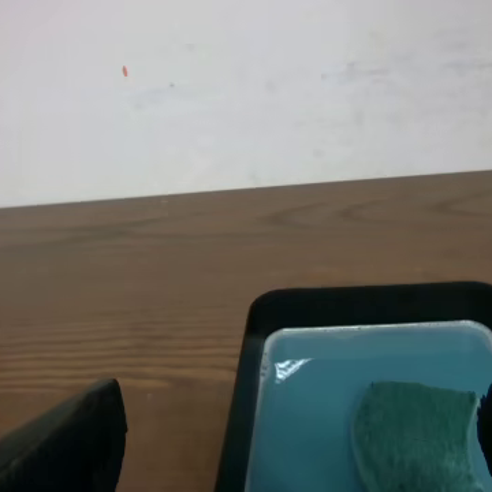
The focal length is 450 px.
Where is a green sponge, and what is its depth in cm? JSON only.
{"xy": [410, 431], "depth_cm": 24.1}
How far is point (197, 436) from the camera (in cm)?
28.2
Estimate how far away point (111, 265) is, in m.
0.469
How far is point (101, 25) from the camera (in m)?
0.512
